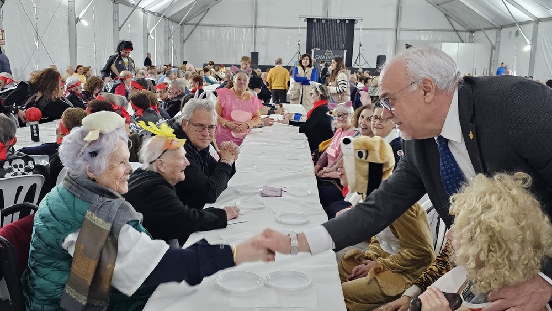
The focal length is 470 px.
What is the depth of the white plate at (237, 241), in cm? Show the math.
Opposite edges: (224, 243), (247, 238)
True span ≈ 10.7 cm
Span in the image = sqrt((247 - 224)^2 + (243 - 238)^2) = 24 px
Depth = focal length * true span / span in the image = 470 * 10.7 / 24 = 209.5 cm
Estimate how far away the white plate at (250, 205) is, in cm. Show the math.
Opposite edges: (236, 205), (264, 203)
True span ≈ 16.2 cm
Span in the image = sqrt((264 - 236)^2 + (205 - 203)^2) = 28 px
Depth = focal length * true span / span in the image = 470 * 16.2 / 28 = 271.9 cm
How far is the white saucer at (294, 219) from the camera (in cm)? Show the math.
Opposite edges: (275, 218), (309, 218)
True span ≈ 17.7 cm
Span in the image = 309 - 275 = 34 px
Depth = focal length * true span / span in the image = 470 * 17.7 / 34 = 244.7 cm
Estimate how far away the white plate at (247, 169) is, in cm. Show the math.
Opposite edges: (239, 169), (257, 168)
True span ≈ 13.8 cm
Span in the image = sqrt((257 - 239)^2 + (169 - 168)^2) = 18 px
Depth = focal length * true span / span in the image = 470 * 13.8 / 18 = 360.3 cm
